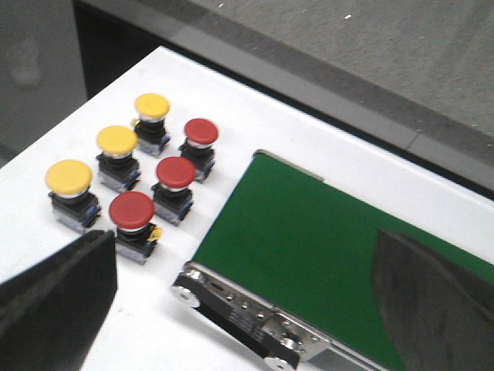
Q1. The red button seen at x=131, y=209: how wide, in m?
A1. Approx. 0.036 m.

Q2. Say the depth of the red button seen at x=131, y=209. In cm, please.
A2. Approx. 32.7 cm.

